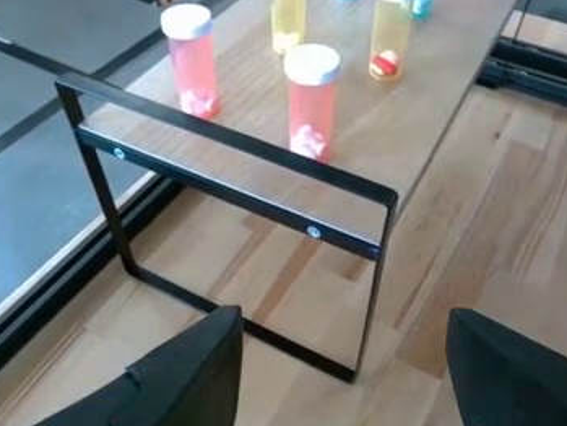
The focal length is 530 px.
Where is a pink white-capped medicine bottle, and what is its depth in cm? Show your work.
Position in the image: (186, 20)
Edges: (170, 62), (212, 59)
Apparent size = √((212 - 170)² + (62 - 59)²) = 42 px
Physical size ≈ 2.4 cm
Distance from the camera = focal length · physical size / apparent size = 530 · 2.4 / 42 = 30.3 cm
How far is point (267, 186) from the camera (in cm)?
28.3
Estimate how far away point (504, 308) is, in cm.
40.9
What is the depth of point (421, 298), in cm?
41.5
